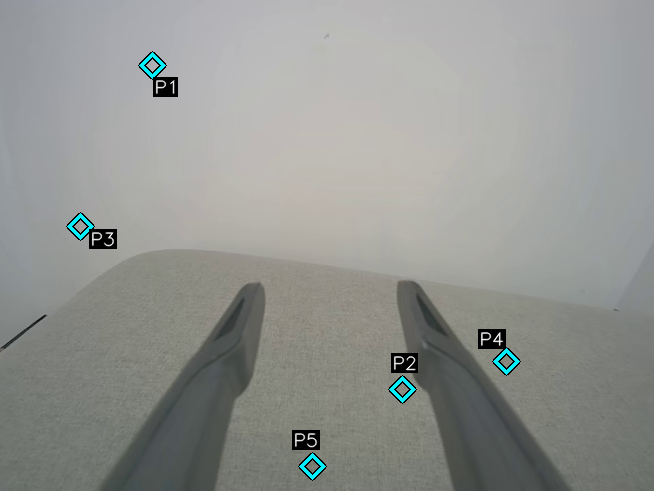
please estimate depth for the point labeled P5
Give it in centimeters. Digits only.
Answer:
23.7
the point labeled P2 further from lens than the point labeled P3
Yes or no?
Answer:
no
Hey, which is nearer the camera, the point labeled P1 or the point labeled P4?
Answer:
point labeled P4
